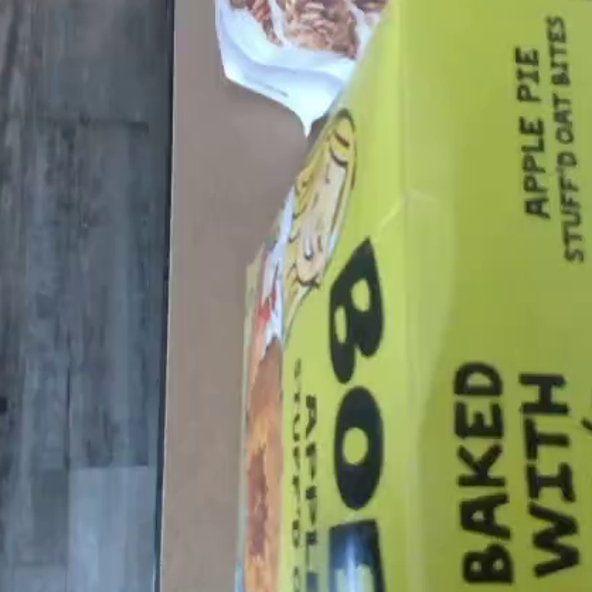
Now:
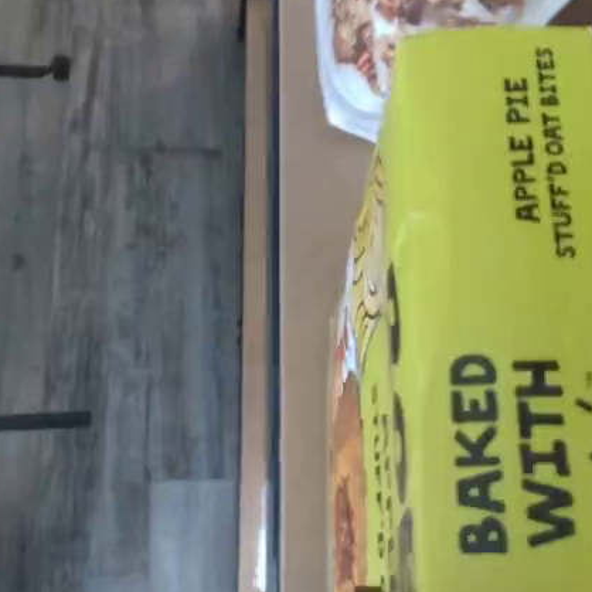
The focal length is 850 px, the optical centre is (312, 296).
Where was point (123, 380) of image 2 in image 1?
[42, 363]
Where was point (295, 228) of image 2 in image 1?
[185, 193]
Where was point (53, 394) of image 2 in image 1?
out of view
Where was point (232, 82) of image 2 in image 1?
[161, 54]
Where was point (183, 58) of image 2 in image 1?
[109, 27]
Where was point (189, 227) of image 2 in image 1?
[114, 204]
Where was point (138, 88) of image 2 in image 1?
[60, 57]
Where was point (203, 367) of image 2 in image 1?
[127, 350]
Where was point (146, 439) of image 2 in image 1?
[66, 425]
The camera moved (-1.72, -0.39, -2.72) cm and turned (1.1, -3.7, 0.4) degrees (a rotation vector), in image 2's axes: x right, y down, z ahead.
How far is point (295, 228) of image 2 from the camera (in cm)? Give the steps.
Same point in image 1: (185, 193)
Lens distortion: small
With the camera's turn undone = (185, 193) rotated by (-1.1, 3.7, -0.4) degrees = (240, 211)
Disparity in x = 240 - 295 = -55 px
Pixels from centre = 240 - 312 = -72 px
Depth = (focal length * move right - pixels from centre * move ahead) / disparity = (850 * (-1.72) - (-72) * (-2.72)) / (-55) = (-1462 - 195.84) / (-55) = -1657.84 / (-55) = 30.1 cm
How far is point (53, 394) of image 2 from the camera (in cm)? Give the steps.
Same point in image 1: out of view, so can't triangulate
Depth by eye ≈ 100.6 cm
